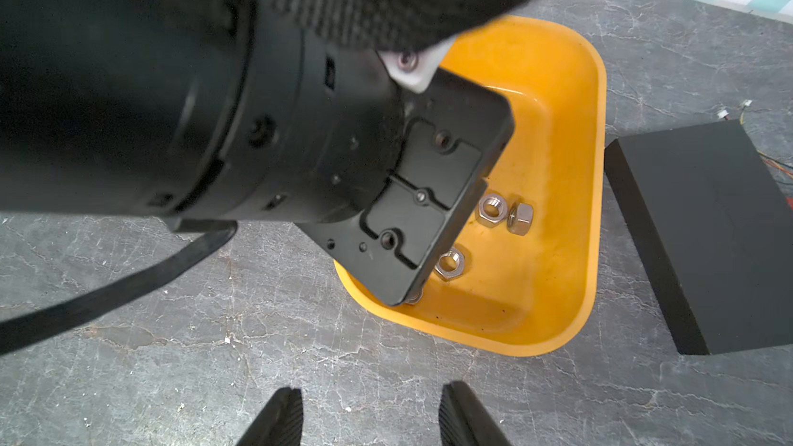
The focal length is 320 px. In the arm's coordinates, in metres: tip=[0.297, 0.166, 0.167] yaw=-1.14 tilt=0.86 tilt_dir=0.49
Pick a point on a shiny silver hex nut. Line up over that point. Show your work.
Shiny silver hex nut: pixel (522, 211)
Going straight down, the gripper lands at: (387, 392)
Offset right in the image ≈ 0.109 m
Offset up in the image ≈ 0.125 m
Image right, in the arm's axes = (cos(yaw), sin(yaw)) = (cos(-1.14), sin(-1.14)) = (0.418, -0.909)
Image up, in the arm's axes = (-sin(yaw), cos(yaw)) = (0.909, 0.418)
Move = offset right × image right + offset up × image up = 0.109 × (0.418, -0.909) + 0.125 × (0.909, 0.418) = (0.159, -0.047) m
Target = tip + move = (0.297, 0.166) + (0.159, -0.047) = (0.456, 0.119) m
Length of the move = √(0.159² + (-0.047)²) = 0.166 m
Lined up before the move (within 0.02 m)? 0.166 ≥ 0.02, so no
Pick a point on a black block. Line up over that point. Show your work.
Black block: pixel (741, 278)
Going straight down, the gripper lands at: (387, 392)
Offset right in the image ≈ 0.250 m
Offset up in the image ≈ 0.072 m
Image right, in the arm's axes = (cos(yaw), sin(yaw)) = (cos(-1.14), sin(-1.14)) = (0.418, -0.909)
Image up, in the arm's axes = (-sin(yaw), cos(yaw)) = (0.909, 0.418)
Move = offset right × image right + offset up × image up = 0.250 × (0.418, -0.909) + 0.072 × (0.909, 0.418) = (0.170, -0.197) m
Target = tip + move = (0.297, 0.166) + (0.170, -0.197) = (0.467, -0.031) m
Length of the move = √(0.170² + (-0.197)²) = 0.260 m
Lined up before the move (within 0.02 m)? 0.260 ≥ 0.02, so no
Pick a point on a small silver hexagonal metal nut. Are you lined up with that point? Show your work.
Small silver hexagonal metal nut: pixel (461, 258)
Going straight down, the gripper lands at: (387, 392)
Offset right in the image ≈ 0.062 m
Offset up in the image ≈ 0.094 m
Image right, in the arm's axes = (cos(yaw), sin(yaw)) = (cos(-1.14), sin(-1.14)) = (0.418, -0.909)
Image up, in the arm's axes = (-sin(yaw), cos(yaw)) = (0.909, 0.418)
Move = offset right × image right + offset up × image up = 0.062 × (0.418, -0.909) + 0.094 × (0.909, 0.418) = (0.111, -0.017) m
Target = tip + move = (0.297, 0.166) + (0.111, -0.017) = (0.408, 0.149) m
Length of the move = √(0.111² + (-0.017)²) = 0.112 m
Lined up (within 0.02 m)? 0.112 ≥ 0.02, so no
